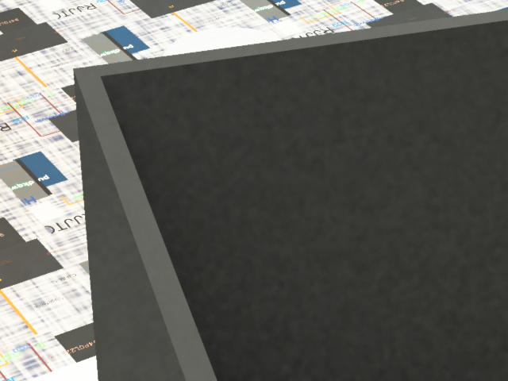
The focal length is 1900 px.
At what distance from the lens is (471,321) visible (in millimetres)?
659

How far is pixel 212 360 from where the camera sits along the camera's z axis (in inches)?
25.21

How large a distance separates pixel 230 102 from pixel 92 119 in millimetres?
55

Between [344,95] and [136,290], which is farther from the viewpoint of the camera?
[344,95]

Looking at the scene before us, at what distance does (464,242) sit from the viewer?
641mm

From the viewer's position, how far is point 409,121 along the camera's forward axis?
609 millimetres

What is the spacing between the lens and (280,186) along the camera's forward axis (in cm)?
61.0

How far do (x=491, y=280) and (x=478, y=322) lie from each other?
0.058ft

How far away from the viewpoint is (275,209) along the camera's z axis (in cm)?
61.4

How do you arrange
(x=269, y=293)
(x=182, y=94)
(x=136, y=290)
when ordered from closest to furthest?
(x=136, y=290)
(x=182, y=94)
(x=269, y=293)

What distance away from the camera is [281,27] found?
251.1 cm

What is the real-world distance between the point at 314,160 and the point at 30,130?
67.54 inches

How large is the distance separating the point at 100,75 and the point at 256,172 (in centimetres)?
6.4

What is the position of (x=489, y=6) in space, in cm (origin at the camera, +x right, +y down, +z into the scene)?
(31.5, -24.6, 255.0)

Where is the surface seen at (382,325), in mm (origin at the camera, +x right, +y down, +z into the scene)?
(44, 46, 650)

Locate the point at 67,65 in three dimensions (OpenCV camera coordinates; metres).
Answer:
(-0.239, -0.160, 2.434)

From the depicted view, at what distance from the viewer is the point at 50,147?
89.14 inches

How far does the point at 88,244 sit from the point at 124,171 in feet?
0.282

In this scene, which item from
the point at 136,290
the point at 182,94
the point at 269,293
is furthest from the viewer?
the point at 269,293

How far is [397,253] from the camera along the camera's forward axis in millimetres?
636

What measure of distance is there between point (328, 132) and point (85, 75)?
0.269 ft

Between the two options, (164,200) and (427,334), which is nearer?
(164,200)
